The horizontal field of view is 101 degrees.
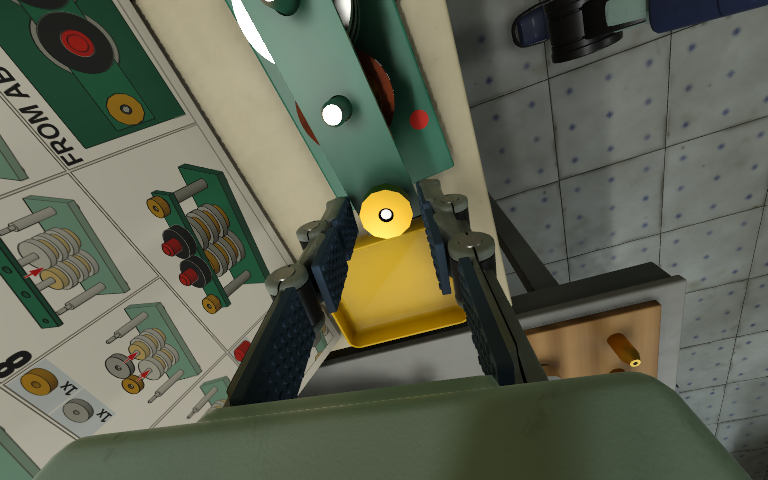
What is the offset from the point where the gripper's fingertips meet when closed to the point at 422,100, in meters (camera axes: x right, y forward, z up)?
(0.027, 0.062, 0.092)

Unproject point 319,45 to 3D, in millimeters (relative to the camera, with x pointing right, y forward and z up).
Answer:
(-31, 155, 94)

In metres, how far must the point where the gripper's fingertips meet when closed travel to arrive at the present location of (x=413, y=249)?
0.139

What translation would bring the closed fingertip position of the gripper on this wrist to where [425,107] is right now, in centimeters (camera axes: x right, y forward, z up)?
(3.0, 6.4, 8.8)

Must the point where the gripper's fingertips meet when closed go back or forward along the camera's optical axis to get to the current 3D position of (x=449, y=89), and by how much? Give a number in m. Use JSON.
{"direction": "forward", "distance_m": 0.072}

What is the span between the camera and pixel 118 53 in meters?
0.210

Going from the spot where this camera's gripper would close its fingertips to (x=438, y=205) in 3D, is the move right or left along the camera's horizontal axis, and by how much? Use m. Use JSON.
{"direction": "right", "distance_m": 0.024}

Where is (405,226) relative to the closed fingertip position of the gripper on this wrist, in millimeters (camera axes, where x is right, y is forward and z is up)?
(12, 12, -1)

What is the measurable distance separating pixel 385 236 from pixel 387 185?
0.029 meters

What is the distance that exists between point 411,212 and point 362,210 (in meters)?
0.027

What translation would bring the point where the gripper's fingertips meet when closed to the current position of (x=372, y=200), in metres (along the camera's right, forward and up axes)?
(-0.007, 0.005, 0.013)

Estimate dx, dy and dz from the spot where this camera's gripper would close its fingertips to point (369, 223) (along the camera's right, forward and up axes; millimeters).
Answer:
(-9, 11, 0)

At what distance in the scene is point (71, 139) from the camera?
0.191 m

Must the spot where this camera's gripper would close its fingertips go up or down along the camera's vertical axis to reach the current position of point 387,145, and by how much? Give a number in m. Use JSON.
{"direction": "up", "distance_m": 0.043}

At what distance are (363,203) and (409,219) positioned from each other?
0.090 ft

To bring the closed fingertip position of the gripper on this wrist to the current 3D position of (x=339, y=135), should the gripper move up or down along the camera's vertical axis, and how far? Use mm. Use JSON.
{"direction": "up", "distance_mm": 48}

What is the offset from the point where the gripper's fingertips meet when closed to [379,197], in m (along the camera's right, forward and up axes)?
(-0.003, 0.004, 0.014)

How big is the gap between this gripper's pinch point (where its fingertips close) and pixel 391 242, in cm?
13.3

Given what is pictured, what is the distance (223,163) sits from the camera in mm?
263

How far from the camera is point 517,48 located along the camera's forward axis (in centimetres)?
90.9
